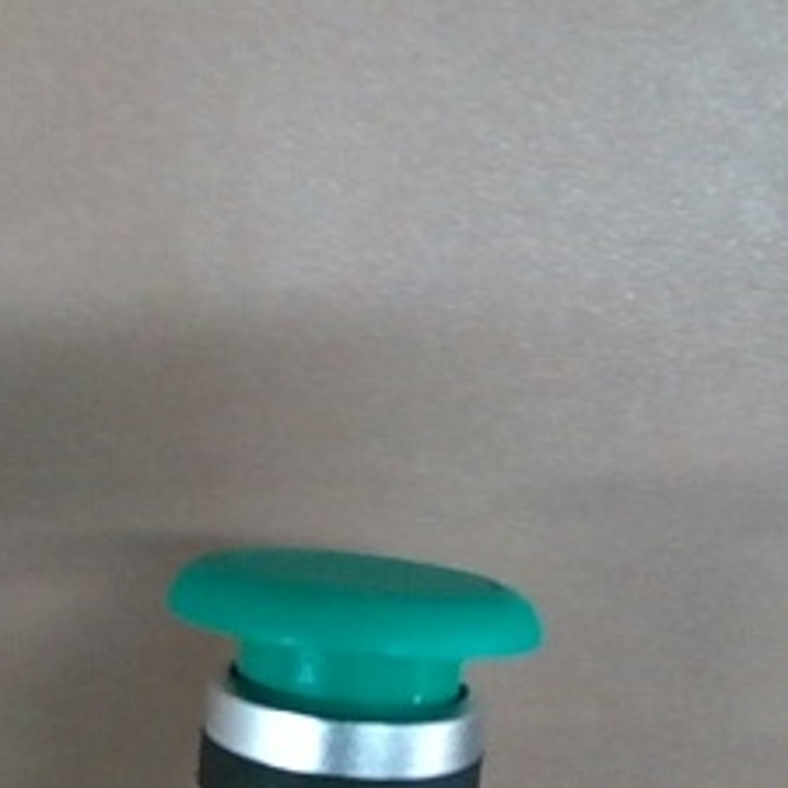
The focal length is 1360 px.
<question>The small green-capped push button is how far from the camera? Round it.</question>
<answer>5 in</answer>
